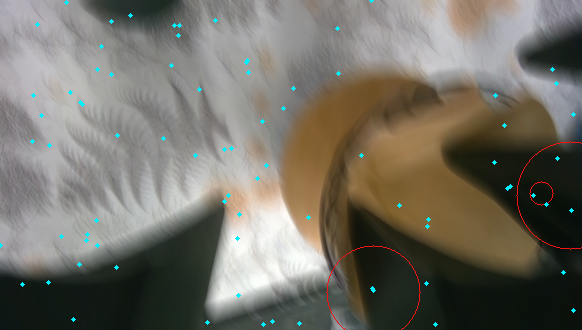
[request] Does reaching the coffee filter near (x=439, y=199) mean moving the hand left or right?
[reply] right
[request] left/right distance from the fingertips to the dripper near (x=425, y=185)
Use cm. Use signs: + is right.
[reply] 7.2
